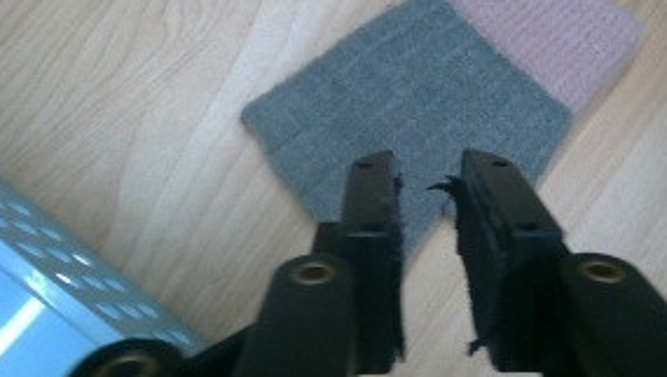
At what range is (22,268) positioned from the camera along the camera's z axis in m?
0.13

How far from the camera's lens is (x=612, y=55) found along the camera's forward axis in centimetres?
22.2

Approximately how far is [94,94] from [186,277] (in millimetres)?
88

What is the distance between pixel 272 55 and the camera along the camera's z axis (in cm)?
22.9

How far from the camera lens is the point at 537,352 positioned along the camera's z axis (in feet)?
0.26

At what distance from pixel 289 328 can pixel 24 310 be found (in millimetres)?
188

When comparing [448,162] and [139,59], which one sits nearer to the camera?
[448,162]

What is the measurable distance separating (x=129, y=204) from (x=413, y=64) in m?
0.13

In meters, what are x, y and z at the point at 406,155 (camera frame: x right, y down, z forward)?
(0.031, -0.014, 0.210)

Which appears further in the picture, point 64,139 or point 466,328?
point 64,139

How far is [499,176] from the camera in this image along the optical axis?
0.10 meters

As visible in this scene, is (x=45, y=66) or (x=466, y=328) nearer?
(x=466, y=328)

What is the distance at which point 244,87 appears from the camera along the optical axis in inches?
8.92

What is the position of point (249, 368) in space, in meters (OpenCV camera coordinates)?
(-0.010, 0.021, 0.060)

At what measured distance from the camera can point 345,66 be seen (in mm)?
221

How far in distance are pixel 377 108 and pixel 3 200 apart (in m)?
0.14

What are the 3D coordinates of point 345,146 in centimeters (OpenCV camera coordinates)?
(0.6, -1.7, 21.3)

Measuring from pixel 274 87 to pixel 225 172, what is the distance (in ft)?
0.14

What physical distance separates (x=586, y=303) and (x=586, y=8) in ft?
0.68

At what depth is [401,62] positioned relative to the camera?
220 mm

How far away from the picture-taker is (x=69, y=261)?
177 mm
